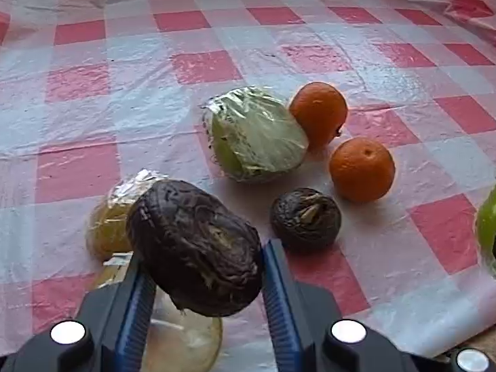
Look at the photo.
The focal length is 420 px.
The wrinkled fruit at (199, 251) lies, in relation to the orange at (361, 165), on the left side of it in the image.
The vertical direction in the picture that takes the orange at (361, 165) to the wrinkled fruit at (199, 251) is down.
Pushing the orange at (361, 165) to the wrinkled fruit at (199, 251) moves it, in depth from the camera, closer
